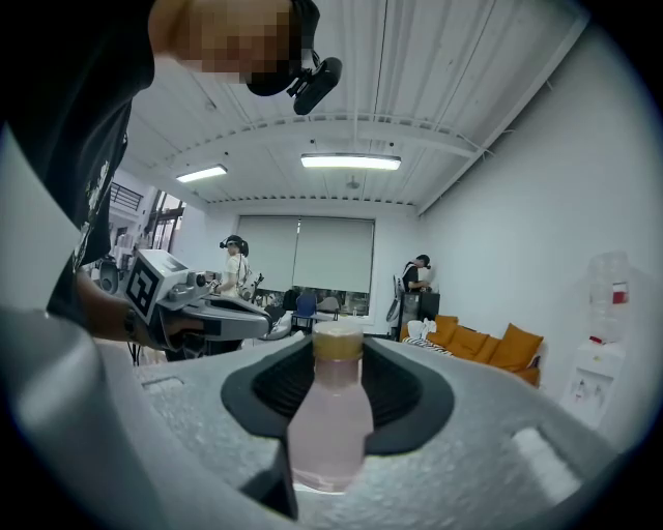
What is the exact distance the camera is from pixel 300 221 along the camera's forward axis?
386.6cm

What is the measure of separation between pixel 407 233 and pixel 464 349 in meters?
2.707

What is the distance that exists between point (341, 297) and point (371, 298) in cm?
70.5

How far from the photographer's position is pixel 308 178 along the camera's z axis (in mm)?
2824

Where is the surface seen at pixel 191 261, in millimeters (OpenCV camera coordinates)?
(-4282, -41, 3665)

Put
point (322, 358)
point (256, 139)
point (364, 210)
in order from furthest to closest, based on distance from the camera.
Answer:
1. point (364, 210)
2. point (256, 139)
3. point (322, 358)

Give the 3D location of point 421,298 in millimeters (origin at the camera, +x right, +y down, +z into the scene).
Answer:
(1520, 639, 2541)

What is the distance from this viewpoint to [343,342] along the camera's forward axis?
91 millimetres

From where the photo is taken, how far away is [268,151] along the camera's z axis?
2.072 m

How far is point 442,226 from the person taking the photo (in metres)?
2.586

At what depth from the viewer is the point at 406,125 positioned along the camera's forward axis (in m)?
1.453

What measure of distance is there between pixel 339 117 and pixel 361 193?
181.4 centimetres

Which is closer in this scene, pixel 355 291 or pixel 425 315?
pixel 425 315

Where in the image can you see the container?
(329,414)

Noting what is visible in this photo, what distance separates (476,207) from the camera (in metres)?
1.684

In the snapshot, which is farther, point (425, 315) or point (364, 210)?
point (364, 210)

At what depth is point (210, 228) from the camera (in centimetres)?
383.7

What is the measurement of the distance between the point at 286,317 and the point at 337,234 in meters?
2.251
